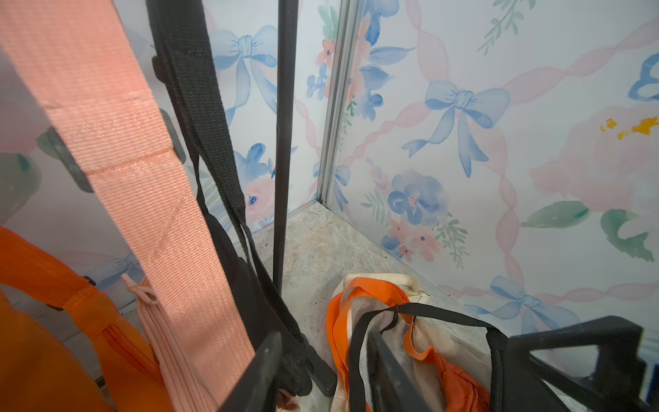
Operator: To give the black webbing strap @ <177, 20> more sideways clearance from the orange webbing strap @ <65, 42>, which way should the black webbing strap @ <177, 20> be slid in the image, right or left?
A: right B: left
Robot: A
Operator: Moving sideways at a steady speed, the orange webbing strap @ <65, 42> would exit the picture slowest by heading which way, left or right?
A: right B: left
Robot: A
